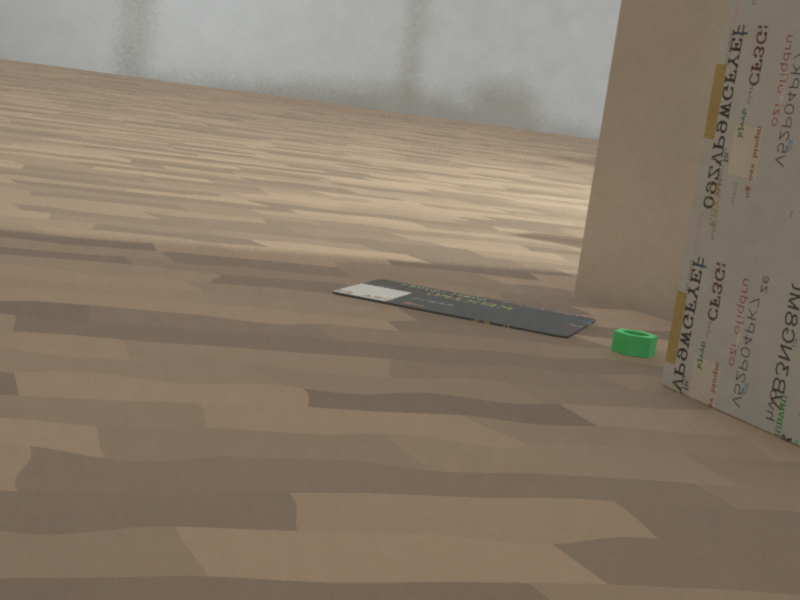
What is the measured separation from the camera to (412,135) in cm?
217.2

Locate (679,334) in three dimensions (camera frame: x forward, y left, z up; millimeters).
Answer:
(416, -81, -10)

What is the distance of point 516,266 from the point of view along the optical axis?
67.3cm

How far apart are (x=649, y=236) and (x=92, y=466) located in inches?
13.76

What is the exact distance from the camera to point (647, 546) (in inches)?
10.37

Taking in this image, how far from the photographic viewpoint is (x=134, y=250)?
54.7 centimetres

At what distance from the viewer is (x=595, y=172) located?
59.5 cm

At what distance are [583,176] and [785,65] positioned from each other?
127.5 centimetres

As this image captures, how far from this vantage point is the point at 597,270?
0.593 meters

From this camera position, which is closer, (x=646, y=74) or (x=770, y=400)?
(x=770, y=400)

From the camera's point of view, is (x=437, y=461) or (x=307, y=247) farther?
(x=307, y=247)

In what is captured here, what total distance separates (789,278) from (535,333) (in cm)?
12.7

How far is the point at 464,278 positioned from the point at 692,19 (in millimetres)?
139

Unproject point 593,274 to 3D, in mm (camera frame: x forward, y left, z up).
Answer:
(595, -80, 11)

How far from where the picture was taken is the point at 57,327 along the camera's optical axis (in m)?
0.384

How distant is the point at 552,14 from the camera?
12.200 ft

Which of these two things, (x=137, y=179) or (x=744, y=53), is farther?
(x=137, y=179)
